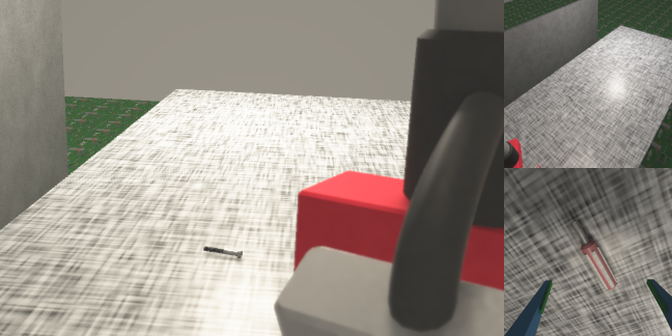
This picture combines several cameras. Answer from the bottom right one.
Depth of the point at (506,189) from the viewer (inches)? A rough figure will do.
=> about 6 inches
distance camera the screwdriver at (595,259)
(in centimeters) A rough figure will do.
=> about 17 centimeters
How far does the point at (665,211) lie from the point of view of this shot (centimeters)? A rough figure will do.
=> about 16 centimeters
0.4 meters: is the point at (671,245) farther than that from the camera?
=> no
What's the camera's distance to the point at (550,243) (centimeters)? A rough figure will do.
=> about 18 centimeters
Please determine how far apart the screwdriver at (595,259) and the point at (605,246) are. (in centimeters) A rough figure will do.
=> about 3 centimeters
